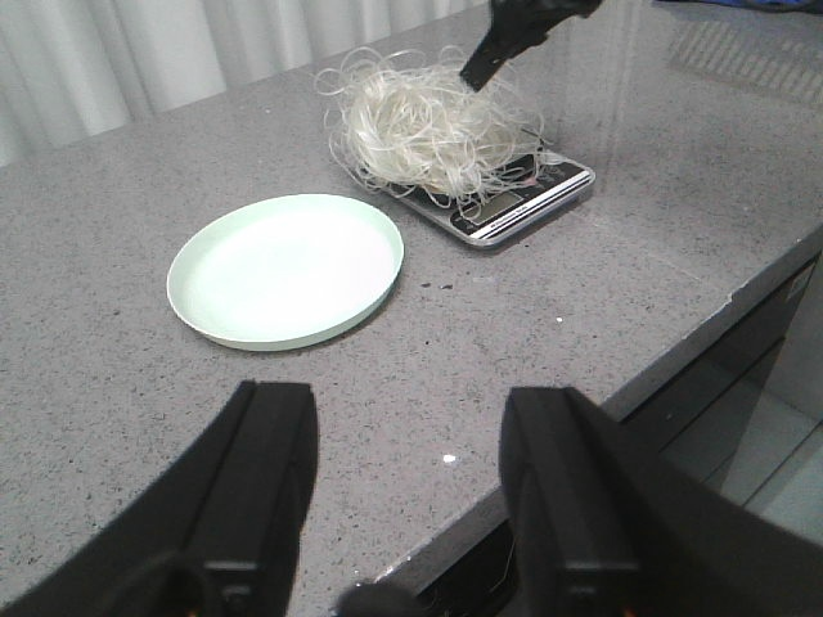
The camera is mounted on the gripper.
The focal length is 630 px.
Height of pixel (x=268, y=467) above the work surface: 241mm.
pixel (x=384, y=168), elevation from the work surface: 56mm.
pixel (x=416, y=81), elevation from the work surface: 102mm.
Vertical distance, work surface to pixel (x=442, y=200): 28mm.
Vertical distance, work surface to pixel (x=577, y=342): 0mm.
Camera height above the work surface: 316mm.
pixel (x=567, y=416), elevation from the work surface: 231mm.
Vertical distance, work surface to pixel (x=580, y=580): 238mm.
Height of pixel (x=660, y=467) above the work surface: 241mm.
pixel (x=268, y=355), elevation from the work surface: 0mm.
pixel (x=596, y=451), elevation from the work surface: 236mm.
